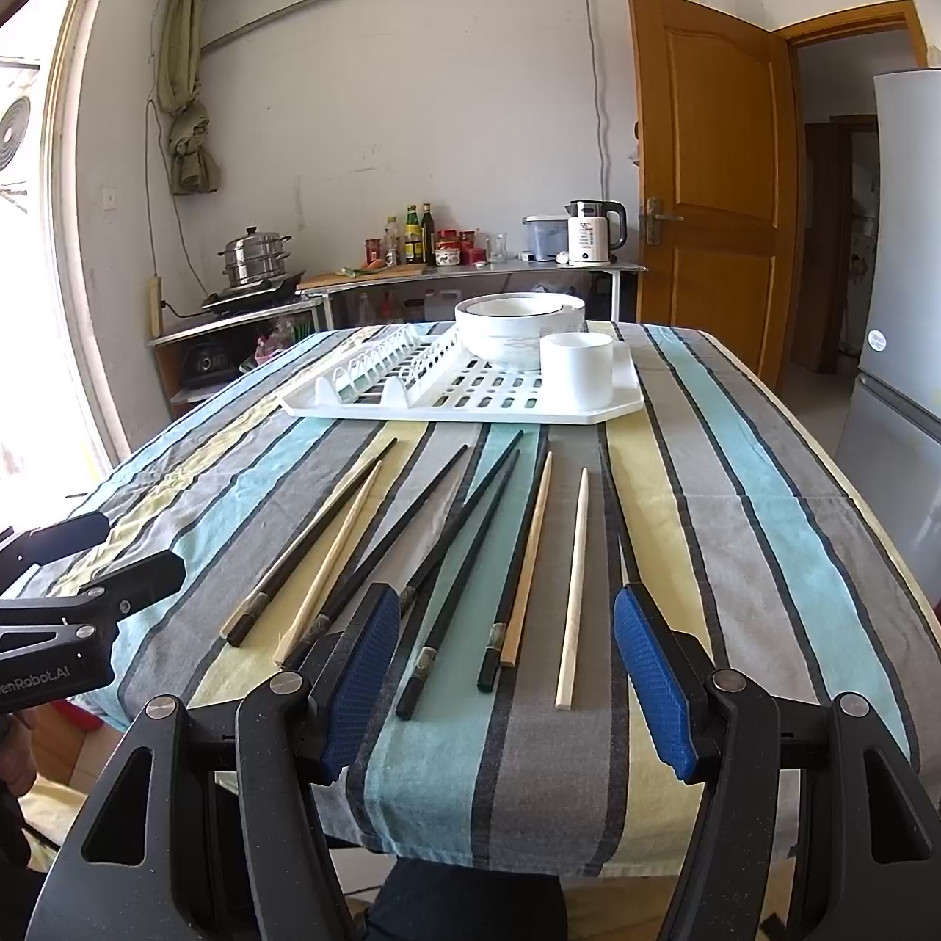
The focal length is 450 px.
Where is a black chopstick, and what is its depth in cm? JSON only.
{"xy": [412, 691], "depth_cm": 18.1}
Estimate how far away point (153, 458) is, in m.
0.396
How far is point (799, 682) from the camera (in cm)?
17.1
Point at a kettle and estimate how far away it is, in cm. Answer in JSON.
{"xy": [591, 246], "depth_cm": 137.4}
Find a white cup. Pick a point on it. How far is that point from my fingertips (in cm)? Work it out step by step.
Where the fingertips would meet: pixel (508, 604), depth: about 12.9 cm
White cup: pixel (575, 359), depth: about 38.1 cm
Forward = object depth - fingertip depth = 38.1 - 12.9 = 25.2 cm
Right of the fingertips: about 6.0 cm
Down from the fingertips: about -14.1 cm
Total distance = sqrt(forward^2 + right^2 + down^2) = sqrt(25.2^2 + 6.0^2 + (-14.1)^2) = 29.5 cm
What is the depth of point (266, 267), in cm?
138.0
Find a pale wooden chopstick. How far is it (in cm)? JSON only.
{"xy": [567, 674], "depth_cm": 19.0}
